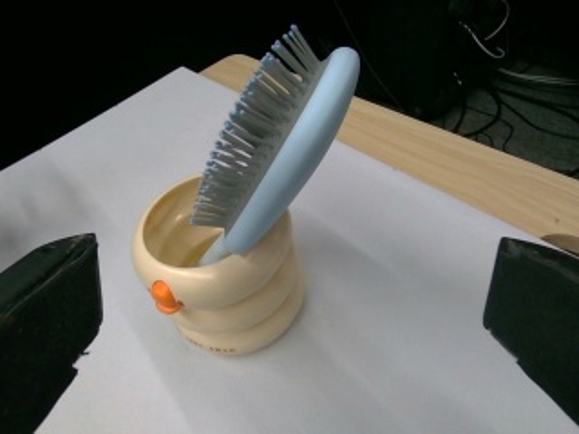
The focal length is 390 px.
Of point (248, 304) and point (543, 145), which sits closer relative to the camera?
point (248, 304)

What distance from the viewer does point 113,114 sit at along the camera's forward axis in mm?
551

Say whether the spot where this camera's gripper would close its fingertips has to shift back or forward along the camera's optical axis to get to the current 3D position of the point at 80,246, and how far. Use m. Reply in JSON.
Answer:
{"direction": "back", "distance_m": 0.036}

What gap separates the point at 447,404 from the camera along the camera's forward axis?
9.51 inches

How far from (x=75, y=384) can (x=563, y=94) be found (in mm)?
1755

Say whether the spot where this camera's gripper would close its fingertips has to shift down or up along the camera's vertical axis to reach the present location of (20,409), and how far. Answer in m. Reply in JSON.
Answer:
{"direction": "down", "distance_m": 0.024}

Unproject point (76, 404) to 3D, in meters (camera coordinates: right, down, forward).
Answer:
(-0.155, 0.137, 0.273)

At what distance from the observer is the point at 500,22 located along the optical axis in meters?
1.394

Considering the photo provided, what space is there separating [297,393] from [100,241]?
24.9cm

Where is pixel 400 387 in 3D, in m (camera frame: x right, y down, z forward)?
(0.068, 0.106, 0.251)

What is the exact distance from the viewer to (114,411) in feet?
0.872

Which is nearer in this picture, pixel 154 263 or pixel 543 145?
pixel 154 263

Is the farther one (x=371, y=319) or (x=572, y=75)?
(x=572, y=75)

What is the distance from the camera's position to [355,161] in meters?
0.396

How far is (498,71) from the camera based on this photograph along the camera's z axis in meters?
1.632

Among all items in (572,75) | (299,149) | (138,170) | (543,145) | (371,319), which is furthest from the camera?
(572,75)

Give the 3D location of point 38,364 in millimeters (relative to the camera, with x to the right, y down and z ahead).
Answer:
(-42, 25, 62)

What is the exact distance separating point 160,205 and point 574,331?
23.1 cm

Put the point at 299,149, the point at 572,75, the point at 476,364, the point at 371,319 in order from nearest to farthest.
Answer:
the point at 299,149 → the point at 476,364 → the point at 371,319 → the point at 572,75

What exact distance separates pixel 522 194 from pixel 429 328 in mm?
173

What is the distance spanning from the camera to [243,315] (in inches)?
9.32

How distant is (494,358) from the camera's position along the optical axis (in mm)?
255

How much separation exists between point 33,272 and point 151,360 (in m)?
0.250

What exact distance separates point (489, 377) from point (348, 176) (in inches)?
7.99

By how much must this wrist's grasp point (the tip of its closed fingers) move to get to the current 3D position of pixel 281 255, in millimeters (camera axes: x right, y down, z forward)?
(-3, 16, 120)

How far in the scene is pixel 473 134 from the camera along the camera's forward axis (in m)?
1.434

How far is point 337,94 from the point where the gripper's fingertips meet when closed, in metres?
0.060
